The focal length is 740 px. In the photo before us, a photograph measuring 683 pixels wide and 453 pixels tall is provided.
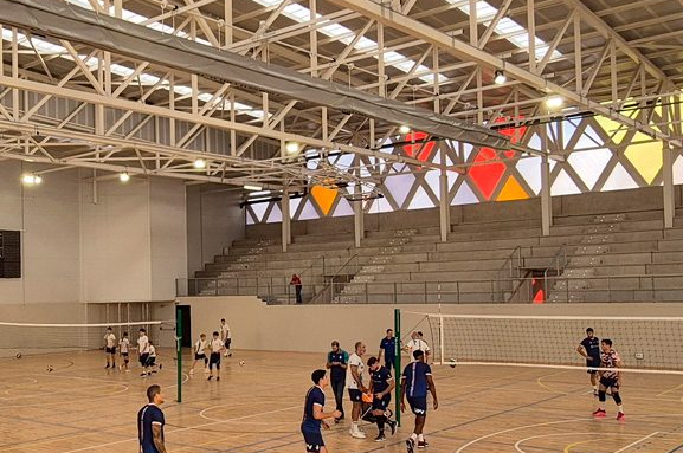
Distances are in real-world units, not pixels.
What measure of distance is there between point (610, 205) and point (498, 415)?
1985 cm

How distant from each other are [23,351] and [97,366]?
6.62m

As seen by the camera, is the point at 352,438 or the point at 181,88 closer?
the point at 352,438

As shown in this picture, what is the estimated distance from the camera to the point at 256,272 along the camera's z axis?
4141cm

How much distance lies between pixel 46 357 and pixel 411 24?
2807 centimetres

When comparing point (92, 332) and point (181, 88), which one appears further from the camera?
point (92, 332)

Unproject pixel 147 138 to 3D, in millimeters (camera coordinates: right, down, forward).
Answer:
(-8223, -3565, 32301)

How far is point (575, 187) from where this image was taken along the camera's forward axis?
35623mm

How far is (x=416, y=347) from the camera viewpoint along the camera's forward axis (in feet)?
46.5

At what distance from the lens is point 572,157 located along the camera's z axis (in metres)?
35.9

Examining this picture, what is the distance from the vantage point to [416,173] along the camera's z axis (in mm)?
39835

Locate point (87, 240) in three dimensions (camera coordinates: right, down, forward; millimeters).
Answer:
(-13187, 889, 38863)

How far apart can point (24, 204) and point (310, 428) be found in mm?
30531

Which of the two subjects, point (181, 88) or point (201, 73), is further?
point (181, 88)

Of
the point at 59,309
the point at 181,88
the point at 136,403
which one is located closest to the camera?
the point at 136,403

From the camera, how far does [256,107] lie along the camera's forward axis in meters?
32.5

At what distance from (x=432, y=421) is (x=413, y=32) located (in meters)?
8.55

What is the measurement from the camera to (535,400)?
1949 cm

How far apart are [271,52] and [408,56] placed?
4.76 metres

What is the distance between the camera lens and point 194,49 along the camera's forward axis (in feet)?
45.1

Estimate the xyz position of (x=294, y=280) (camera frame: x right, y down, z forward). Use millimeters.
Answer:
(-2349, 2830, 36856)

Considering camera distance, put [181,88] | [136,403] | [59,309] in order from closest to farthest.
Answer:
[136,403] < [181,88] < [59,309]

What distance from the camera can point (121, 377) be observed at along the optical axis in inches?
1053
